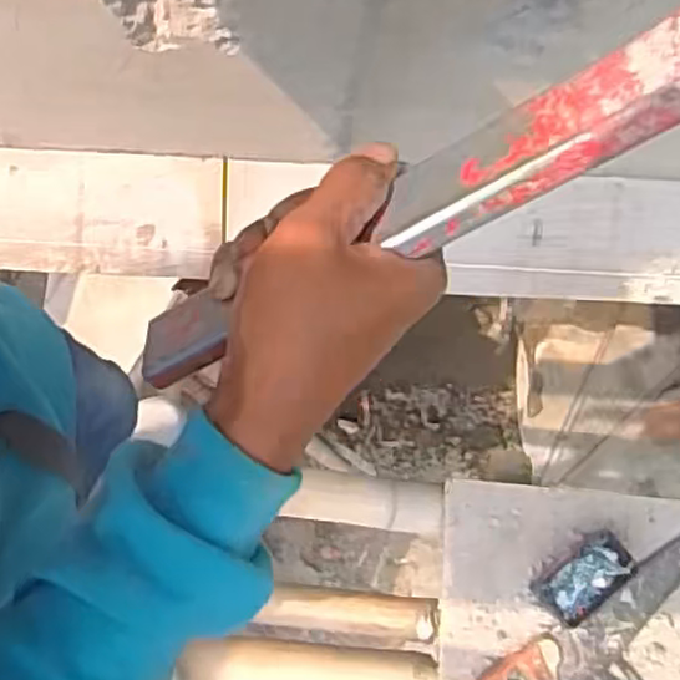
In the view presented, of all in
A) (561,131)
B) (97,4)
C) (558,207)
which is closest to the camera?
(561,131)

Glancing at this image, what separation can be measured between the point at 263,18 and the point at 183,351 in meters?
0.256

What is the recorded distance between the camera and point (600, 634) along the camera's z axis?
127.7 centimetres

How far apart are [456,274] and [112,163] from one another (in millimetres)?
287

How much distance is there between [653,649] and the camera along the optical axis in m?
1.287

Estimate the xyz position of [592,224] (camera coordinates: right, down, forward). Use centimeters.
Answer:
(19.4, -9.0, 70.5)

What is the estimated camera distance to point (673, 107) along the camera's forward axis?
0.273 m

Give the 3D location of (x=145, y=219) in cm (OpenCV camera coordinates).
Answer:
(-15.6, -9.6, 67.5)

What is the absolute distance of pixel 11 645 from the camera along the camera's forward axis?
1.009 ft

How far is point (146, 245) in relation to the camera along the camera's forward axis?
678 mm

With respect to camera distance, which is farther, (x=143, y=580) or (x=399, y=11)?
(x=399, y=11)

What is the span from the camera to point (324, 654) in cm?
126.6

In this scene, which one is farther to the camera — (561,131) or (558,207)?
(558,207)

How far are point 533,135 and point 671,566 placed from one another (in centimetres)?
118.4

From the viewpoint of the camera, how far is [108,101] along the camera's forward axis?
59.8cm

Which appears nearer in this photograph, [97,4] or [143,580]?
[143,580]

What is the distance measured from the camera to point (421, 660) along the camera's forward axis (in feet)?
4.159

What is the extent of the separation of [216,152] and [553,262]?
0.919 ft

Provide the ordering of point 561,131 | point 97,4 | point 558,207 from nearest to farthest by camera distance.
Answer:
point 561,131
point 97,4
point 558,207

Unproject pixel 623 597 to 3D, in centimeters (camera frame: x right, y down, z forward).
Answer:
(40.5, 37.5, 130.3)

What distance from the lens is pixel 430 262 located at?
322 millimetres

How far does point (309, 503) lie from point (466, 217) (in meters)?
1.042

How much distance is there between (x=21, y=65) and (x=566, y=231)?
16.79 inches
